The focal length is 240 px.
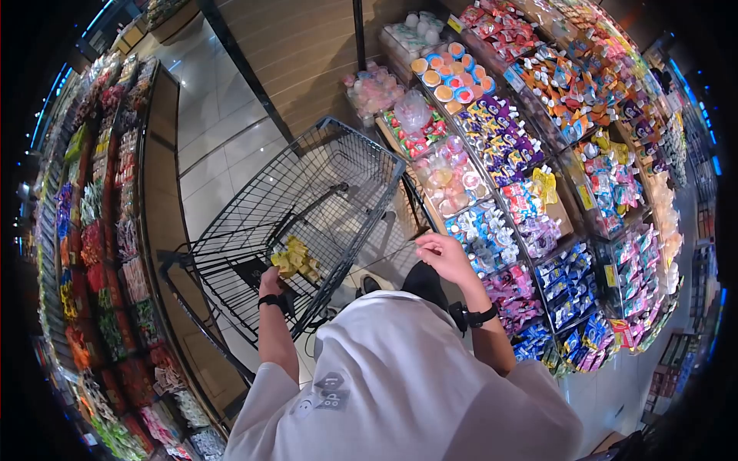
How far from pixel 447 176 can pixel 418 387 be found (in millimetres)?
794

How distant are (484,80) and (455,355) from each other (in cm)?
85.4

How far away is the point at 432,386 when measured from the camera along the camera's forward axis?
0.24 m

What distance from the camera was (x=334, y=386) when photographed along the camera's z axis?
251 millimetres

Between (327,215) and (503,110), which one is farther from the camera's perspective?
(327,215)

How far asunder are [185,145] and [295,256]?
5.534 feet

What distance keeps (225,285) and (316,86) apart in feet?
3.33

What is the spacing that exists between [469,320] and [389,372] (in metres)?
0.25

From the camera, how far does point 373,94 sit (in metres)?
1.02

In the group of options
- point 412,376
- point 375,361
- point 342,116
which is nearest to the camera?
point 412,376

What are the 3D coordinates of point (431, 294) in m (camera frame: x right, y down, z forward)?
(0.176, 0.201, 0.687)

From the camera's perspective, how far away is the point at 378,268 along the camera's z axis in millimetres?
1470

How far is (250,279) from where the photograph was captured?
0.79 metres

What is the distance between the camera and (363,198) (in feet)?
4.82

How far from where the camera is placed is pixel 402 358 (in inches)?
11.77

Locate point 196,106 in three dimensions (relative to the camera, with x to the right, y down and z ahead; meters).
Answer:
(-1.733, -1.197, 1.586)

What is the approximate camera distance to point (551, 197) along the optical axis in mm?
650

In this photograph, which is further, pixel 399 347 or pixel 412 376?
pixel 399 347

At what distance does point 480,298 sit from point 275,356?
0.43 metres

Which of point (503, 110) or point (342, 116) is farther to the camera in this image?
point (342, 116)

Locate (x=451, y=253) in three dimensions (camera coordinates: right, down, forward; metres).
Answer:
(0.159, 0.050, 0.460)

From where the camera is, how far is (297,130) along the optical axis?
1.29 meters

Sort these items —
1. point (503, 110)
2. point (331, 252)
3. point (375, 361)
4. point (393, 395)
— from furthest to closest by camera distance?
point (331, 252) → point (503, 110) → point (375, 361) → point (393, 395)
